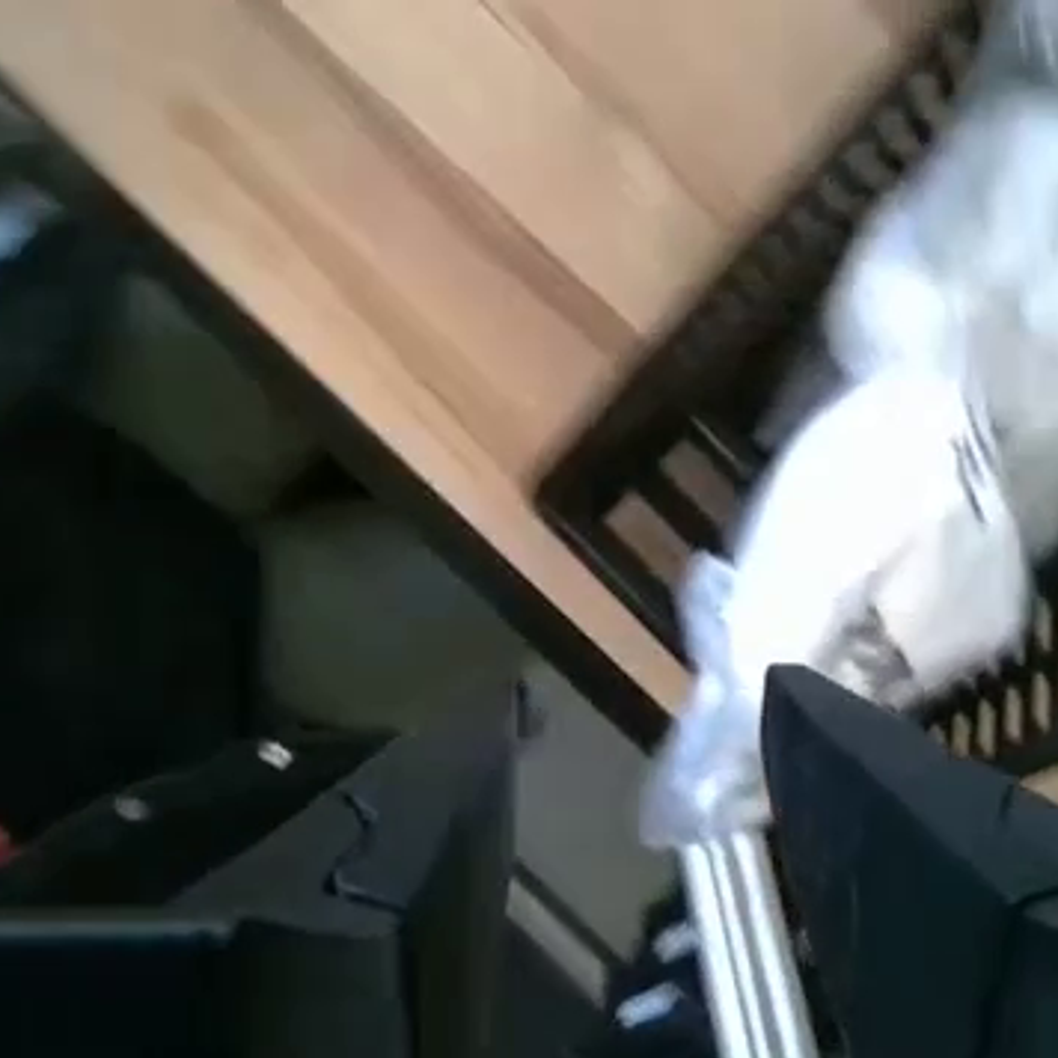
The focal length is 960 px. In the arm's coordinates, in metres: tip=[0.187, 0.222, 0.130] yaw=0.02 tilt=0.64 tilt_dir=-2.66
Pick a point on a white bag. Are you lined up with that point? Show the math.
White bag: at (991, 387)
Going straight down, the gripper lands at: (857, 445)
Gap right in the picture ≈ 0.015 m
Gap up in the picture ≈ 0.010 m
Picture right, in the arm's axes = (cos(yaw), sin(yaw)) = (cos(0.02), sin(0.02)) = (1.000, 0.020)
Picture up, in the arm's axes = (-sin(yaw), cos(yaw)) = (-0.020, 1.000)
Move = gap right * picture right + gap up * picture up = 0.015 * (1.000, 0.020) + 0.010 * (-0.020, 1.000) = (0.015, 0.010) m
Goal = tip + move = (0.187, 0.222) + (0.015, 0.010) = (0.202, 0.232) m
Length of the move = sqrt(0.015^2 + 0.010^2) = 0.018 m
Lined up (within 0.02 m)? 0.018 < 0.02, so yes
